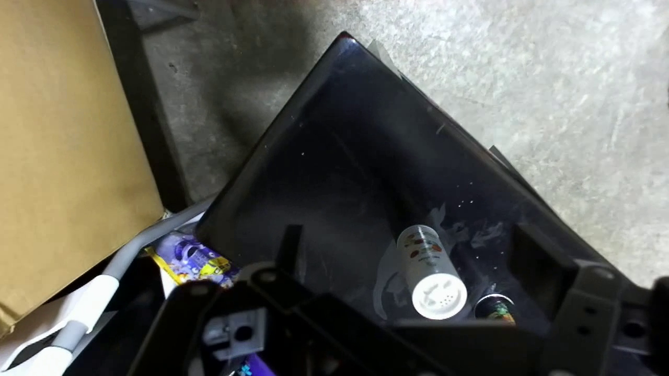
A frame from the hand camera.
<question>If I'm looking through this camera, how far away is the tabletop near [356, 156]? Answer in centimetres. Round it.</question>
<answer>34 cm</answer>
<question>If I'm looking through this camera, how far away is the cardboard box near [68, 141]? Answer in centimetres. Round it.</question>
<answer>43 cm</answer>
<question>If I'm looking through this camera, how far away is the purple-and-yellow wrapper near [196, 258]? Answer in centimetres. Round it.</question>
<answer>80 cm</answer>
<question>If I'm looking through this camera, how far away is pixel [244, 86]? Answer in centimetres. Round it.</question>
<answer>100 cm</answer>
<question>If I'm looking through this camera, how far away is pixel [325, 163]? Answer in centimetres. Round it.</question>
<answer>35 cm</answer>
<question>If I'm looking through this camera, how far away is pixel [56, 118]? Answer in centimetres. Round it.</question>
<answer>42 cm</answer>
